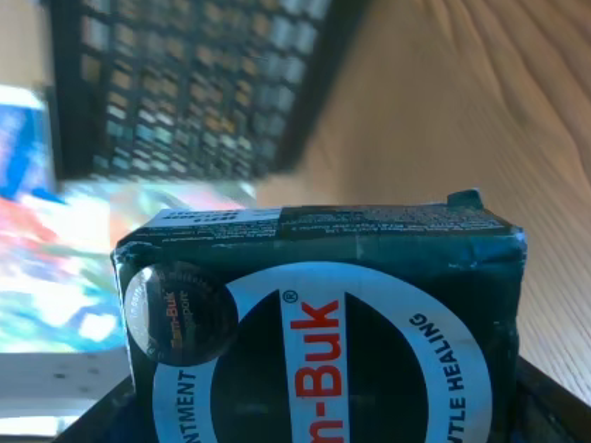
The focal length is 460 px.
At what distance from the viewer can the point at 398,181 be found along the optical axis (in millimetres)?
345

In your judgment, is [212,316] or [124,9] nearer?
[212,316]

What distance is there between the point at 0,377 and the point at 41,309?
964 mm

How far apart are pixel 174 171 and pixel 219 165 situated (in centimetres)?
5.3

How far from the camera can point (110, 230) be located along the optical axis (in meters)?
1.132

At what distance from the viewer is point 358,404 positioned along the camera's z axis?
0.069 m

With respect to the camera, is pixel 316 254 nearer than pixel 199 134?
Yes

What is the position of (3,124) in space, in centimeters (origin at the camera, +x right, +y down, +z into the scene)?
(-56.2, -18.6, 89.1)

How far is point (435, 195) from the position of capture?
298 mm

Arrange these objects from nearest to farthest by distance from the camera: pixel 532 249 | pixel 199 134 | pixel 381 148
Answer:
pixel 532 249, pixel 381 148, pixel 199 134

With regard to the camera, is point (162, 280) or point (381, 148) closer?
point (162, 280)

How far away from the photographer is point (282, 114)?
0.512 m

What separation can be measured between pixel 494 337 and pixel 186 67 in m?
0.425

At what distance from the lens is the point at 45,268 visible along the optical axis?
3.918 feet

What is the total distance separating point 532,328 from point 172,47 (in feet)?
1.208

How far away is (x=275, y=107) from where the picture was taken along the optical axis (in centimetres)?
49.9

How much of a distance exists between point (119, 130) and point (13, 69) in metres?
0.495

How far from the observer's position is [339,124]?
47.4 centimetres

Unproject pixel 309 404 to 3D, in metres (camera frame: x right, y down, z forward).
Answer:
(0.002, 0.028, 0.069)

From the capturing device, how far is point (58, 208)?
41.65 inches

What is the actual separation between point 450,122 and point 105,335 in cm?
138.5

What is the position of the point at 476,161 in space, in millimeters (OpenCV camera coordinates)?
(105, -35, 263)

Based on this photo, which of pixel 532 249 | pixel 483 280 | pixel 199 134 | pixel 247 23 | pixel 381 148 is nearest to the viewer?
pixel 483 280
